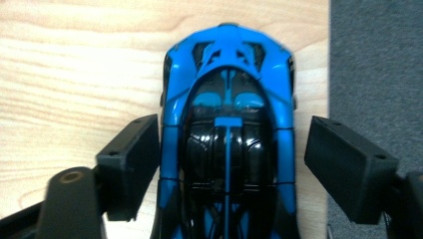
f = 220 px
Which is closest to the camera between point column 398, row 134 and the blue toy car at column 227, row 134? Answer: blue toy car at column 227, row 134
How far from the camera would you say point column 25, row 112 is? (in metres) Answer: 0.136
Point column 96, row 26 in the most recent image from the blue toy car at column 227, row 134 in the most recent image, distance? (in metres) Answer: 0.127
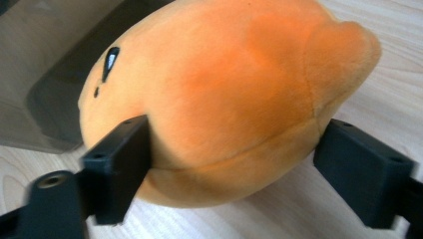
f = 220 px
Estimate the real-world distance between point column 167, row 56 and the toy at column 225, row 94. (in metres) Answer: 0.028
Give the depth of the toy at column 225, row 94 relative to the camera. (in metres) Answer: 0.081
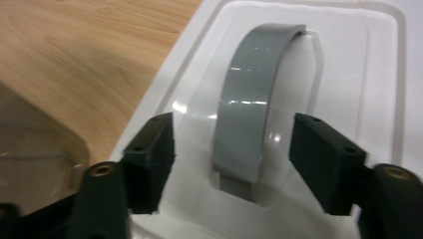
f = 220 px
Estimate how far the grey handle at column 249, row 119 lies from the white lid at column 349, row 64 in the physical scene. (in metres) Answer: 0.101
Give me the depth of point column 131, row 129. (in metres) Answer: 0.153
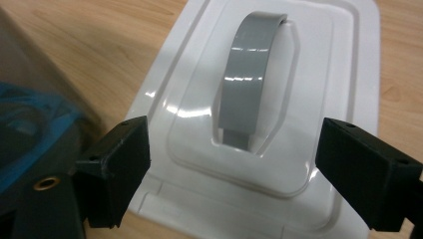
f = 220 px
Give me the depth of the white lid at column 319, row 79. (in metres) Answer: 0.175
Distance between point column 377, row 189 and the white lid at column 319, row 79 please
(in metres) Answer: 0.126
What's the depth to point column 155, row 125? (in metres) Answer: 0.168
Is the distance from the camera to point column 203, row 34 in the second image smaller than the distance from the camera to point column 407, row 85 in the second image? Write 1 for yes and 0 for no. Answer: 1
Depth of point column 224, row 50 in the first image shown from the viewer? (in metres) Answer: 0.094
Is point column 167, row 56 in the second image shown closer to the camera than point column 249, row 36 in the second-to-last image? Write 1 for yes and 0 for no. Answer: 1
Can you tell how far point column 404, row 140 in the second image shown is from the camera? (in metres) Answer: 0.137
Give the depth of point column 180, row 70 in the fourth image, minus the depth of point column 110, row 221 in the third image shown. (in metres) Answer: 0.139
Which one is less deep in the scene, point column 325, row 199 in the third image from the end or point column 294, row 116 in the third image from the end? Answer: point column 294, row 116 in the third image from the end
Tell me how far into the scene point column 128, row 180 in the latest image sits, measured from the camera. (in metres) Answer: 0.079
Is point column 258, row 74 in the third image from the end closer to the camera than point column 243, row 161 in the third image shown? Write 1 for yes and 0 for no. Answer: 1
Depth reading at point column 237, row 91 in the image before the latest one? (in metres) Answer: 0.103
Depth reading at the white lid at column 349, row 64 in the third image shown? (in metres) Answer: 0.149
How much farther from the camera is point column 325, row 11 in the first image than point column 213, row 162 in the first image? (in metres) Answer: 0.059
